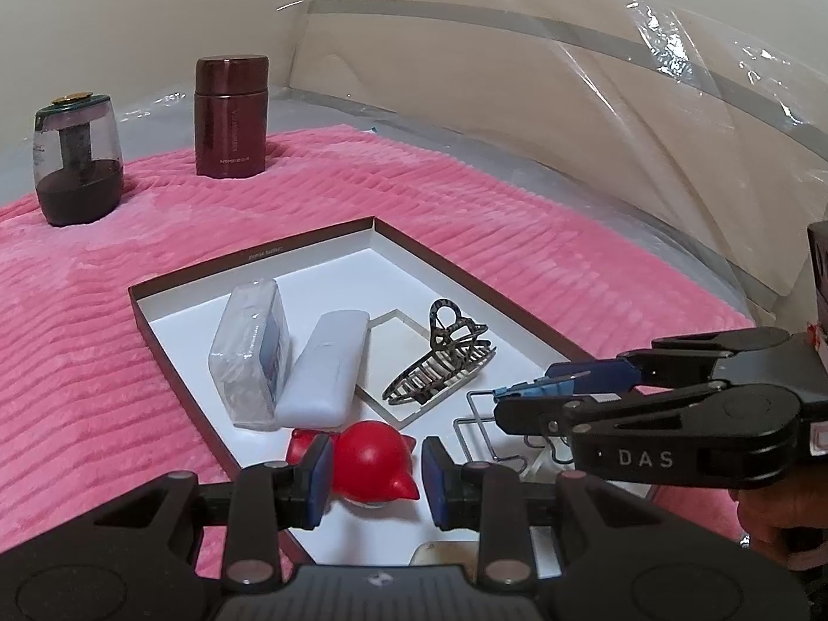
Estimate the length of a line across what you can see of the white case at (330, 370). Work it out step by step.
Actual size ≈ 3.8 cm
Endpoints: (294, 362), (358, 377)
Size in pixels = sqrt((358 - 294)^2 + (377 - 362)^2) = 66 px
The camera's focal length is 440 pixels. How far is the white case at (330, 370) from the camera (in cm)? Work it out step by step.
Distance = focal length * actual size / size in pixels = 440 * 3.8 / 66 = 25.3 cm
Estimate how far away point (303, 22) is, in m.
1.221
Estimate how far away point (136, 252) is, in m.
0.391
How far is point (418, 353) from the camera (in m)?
0.339
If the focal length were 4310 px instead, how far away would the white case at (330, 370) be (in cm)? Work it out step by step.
Distance = focal length * actual size / size in pixels = 4310 * 3.8 / 66 = 248.2 cm
